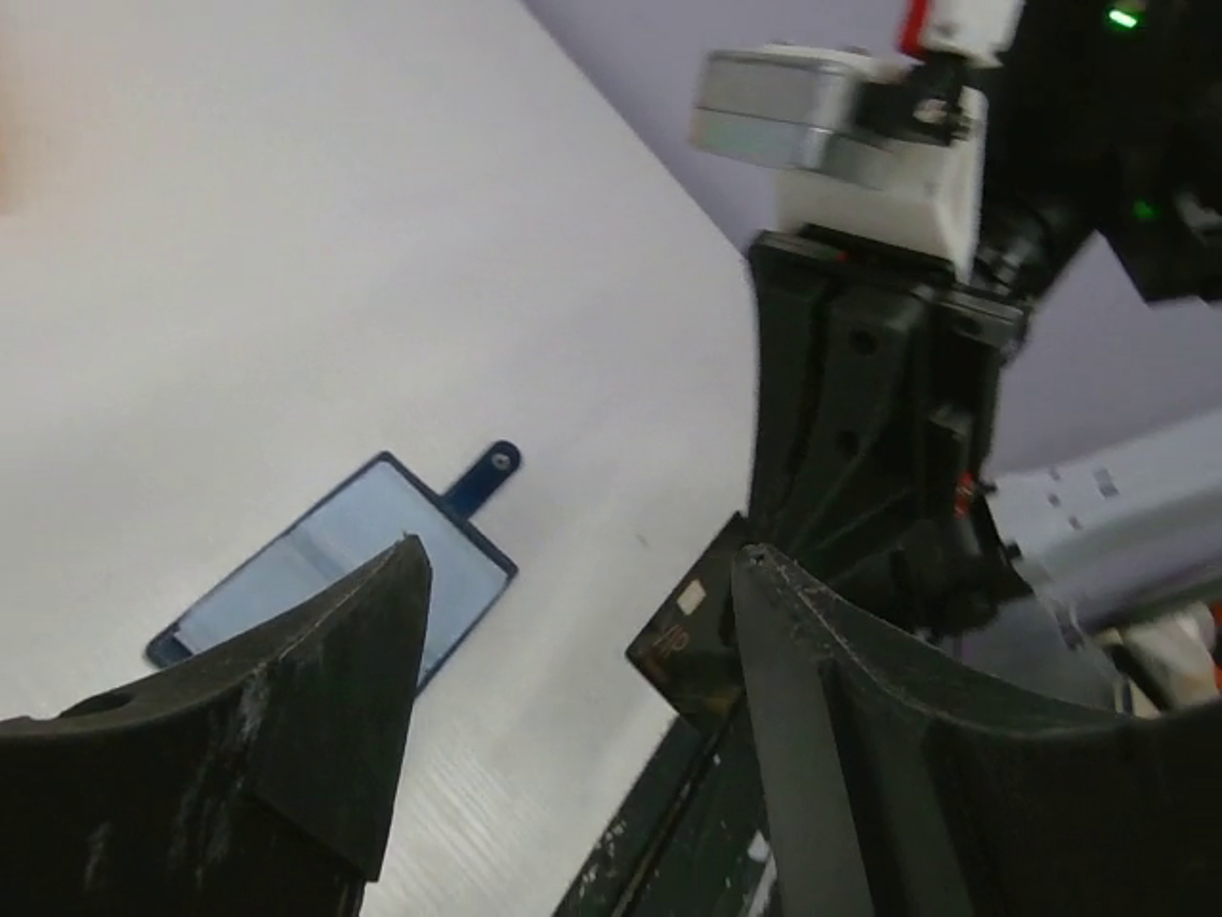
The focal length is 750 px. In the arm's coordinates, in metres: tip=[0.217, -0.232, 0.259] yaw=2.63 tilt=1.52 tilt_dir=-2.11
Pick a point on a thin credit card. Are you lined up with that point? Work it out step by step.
Thin credit card: pixel (384, 505)
Going straight down, the gripper lands at: (284, 798)
Gap right in the image ≈ 0.012 m
Gap up in the image ≈ 0.144 m
Image right, in the arm's axes = (cos(yaw), sin(yaw)) = (cos(2.63), sin(2.63)) = (-0.872, 0.490)
Image up, in the arm's axes = (-sin(yaw), cos(yaw)) = (-0.490, -0.872)
Move = gap right · image right + gap up · image up = 0.012 · (-0.872, 0.490) + 0.144 · (-0.490, -0.872) = (-0.081, -0.120) m
Target = tip + move = (0.217, -0.232) + (-0.081, -0.120) = (0.136, -0.352) m
Length of the move = √((-0.081)² + (-0.120)²) = 0.145 m
Lined up (within 0.02 m)? 0.145 ≥ 0.02, so no
